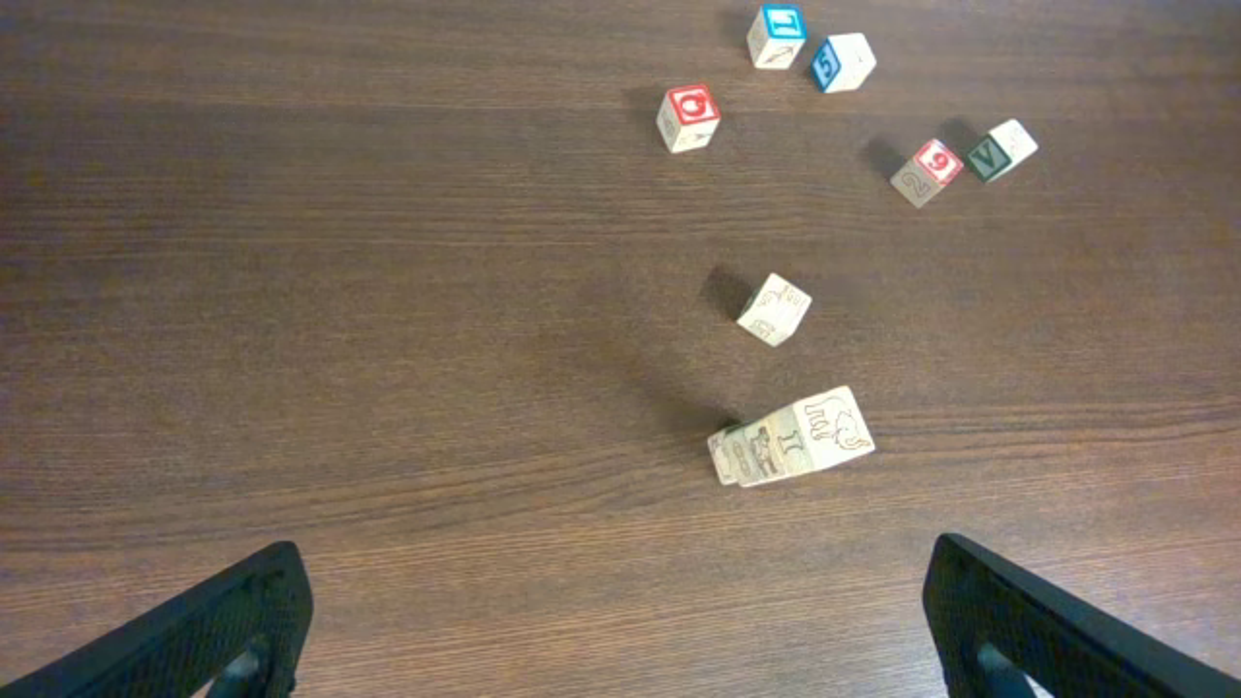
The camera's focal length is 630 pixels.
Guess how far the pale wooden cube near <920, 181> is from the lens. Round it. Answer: 46 cm
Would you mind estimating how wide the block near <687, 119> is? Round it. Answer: 4 cm
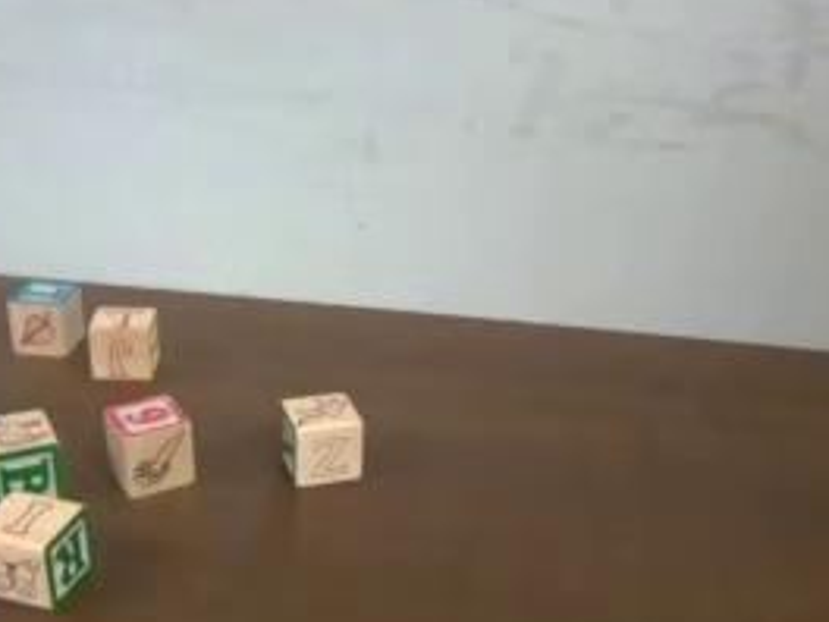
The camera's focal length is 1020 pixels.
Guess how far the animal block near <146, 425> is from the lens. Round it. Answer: 43 cm
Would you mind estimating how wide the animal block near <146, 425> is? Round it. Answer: 3 cm
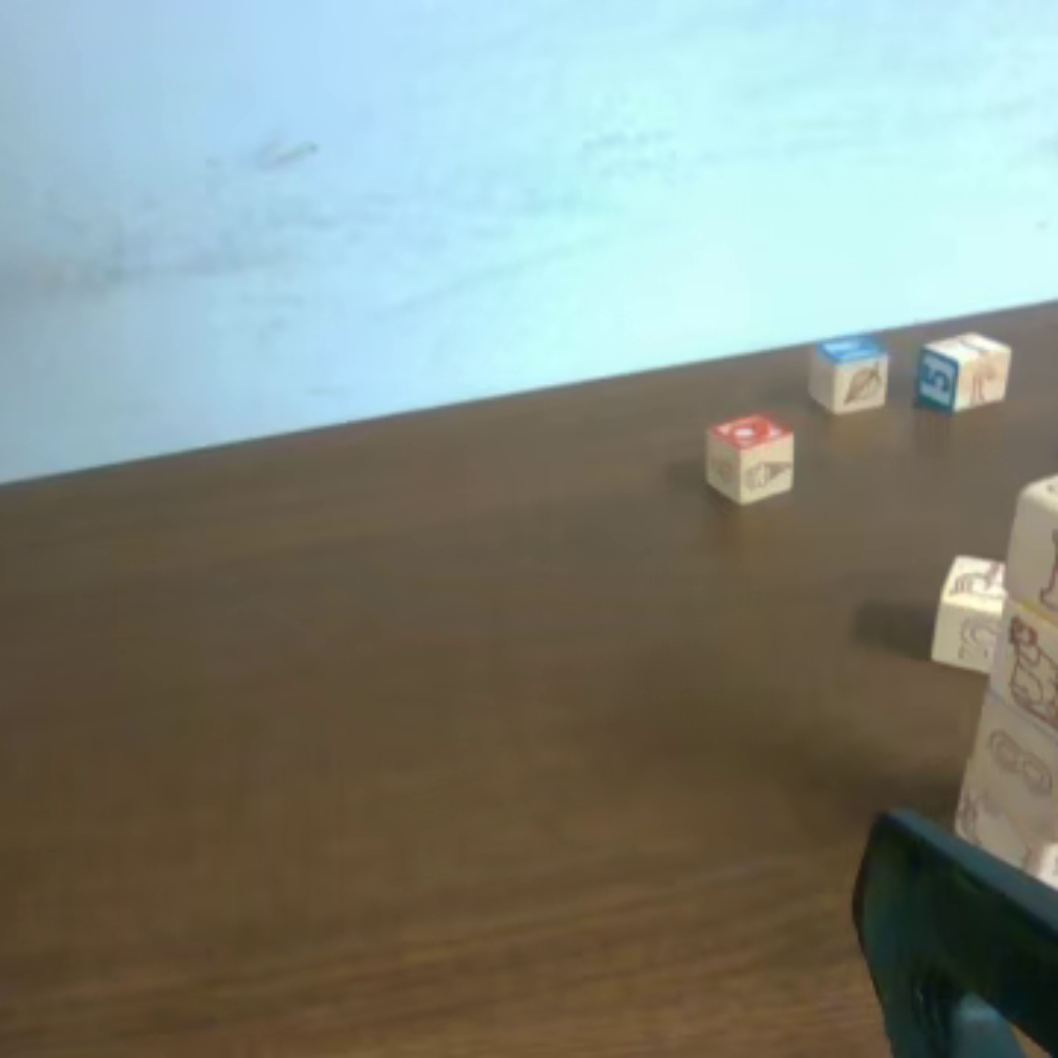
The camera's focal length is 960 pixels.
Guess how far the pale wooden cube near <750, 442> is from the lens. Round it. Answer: 45 cm
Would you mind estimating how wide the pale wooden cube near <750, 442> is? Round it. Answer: 4 cm
